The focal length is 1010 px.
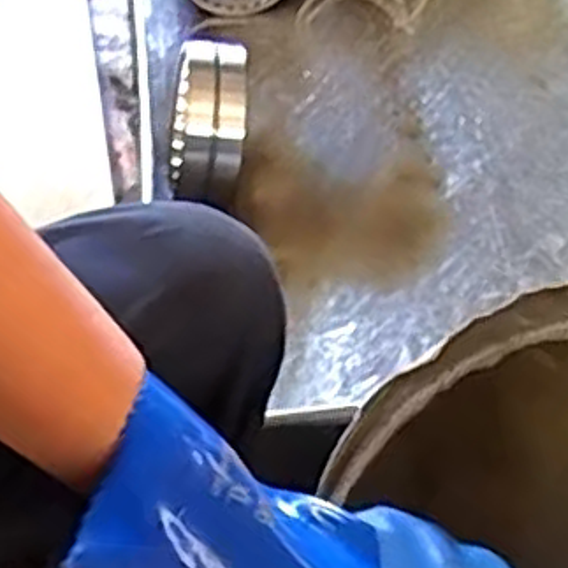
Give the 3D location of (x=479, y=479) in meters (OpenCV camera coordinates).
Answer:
(0.111, 0.111, 0.601)

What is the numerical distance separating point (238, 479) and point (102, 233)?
159mm

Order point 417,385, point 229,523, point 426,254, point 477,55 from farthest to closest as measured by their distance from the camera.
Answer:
point 477,55
point 426,254
point 417,385
point 229,523

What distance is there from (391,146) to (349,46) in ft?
0.701

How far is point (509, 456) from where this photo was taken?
1.994 ft

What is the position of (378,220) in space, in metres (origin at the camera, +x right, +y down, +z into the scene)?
(0.096, -0.067, 1.053)

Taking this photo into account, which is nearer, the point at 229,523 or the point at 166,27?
the point at 229,523

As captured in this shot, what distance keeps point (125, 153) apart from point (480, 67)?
44.9 centimetres

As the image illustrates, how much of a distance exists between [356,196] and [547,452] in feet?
1.673

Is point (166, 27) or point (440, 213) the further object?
point (166, 27)

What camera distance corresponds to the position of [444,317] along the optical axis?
0.945 meters

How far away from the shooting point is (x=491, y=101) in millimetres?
1163

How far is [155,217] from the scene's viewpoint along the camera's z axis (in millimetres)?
506

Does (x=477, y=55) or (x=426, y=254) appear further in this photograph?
(x=477, y=55)

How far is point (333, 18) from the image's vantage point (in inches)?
51.68

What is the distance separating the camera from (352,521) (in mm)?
415

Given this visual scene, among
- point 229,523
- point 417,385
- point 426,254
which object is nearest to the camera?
point 229,523

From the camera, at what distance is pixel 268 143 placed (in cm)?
112.5

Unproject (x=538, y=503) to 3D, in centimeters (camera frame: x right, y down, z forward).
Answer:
(14.1, 12.2, 59.0)

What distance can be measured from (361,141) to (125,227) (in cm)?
65.8

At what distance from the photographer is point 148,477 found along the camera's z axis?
37.8 centimetres

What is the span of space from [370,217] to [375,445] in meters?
0.483

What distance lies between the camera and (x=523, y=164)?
1089mm
